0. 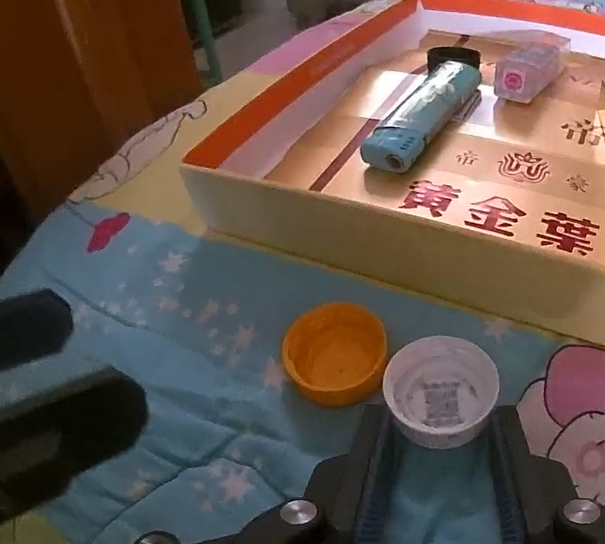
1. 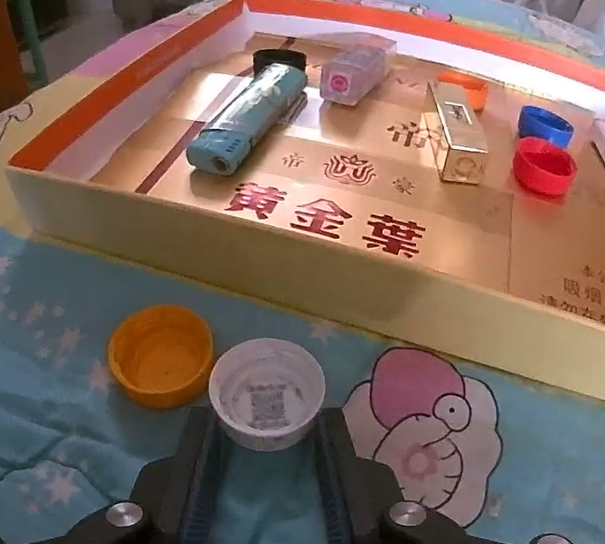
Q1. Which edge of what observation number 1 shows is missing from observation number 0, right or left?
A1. Right

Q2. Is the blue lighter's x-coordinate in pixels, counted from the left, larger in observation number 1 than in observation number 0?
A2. No

